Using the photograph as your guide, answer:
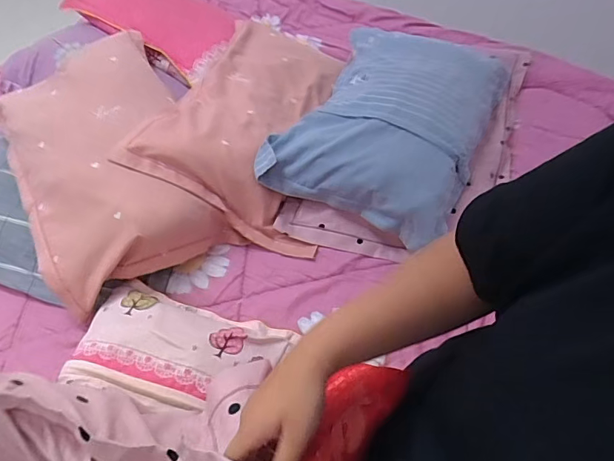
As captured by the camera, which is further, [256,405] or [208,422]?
[208,422]

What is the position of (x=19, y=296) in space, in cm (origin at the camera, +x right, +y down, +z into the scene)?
(-60.6, 14.0, 96.7)

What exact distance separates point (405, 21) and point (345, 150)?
643mm

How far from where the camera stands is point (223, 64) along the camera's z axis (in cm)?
110.9

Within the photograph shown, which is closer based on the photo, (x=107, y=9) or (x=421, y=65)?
(x=421, y=65)

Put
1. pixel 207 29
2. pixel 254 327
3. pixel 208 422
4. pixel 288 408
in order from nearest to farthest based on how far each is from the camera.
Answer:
pixel 288 408 < pixel 208 422 < pixel 254 327 < pixel 207 29

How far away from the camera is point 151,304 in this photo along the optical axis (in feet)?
2.878

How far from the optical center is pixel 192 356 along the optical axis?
79.2cm

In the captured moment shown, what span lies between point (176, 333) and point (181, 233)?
20.4cm

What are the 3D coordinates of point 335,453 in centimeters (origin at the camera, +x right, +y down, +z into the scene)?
(2.6, 20.1, 41.4)

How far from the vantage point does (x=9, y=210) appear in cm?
100.5

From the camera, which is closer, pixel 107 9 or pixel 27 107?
pixel 27 107

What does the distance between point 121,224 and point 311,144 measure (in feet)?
1.329

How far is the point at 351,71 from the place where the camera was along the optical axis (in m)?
1.105

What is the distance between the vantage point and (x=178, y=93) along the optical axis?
119.9cm

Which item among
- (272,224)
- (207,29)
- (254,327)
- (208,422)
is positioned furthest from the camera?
(207,29)

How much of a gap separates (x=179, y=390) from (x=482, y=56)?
1.033m

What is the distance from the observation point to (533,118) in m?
1.130

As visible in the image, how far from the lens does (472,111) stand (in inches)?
38.59

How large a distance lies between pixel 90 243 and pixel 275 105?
1.691ft

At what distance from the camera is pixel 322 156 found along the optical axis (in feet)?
3.079

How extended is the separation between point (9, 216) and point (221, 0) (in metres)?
1.000

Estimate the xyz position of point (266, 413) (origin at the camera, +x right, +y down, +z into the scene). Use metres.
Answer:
(-0.033, 0.150, 0.376)
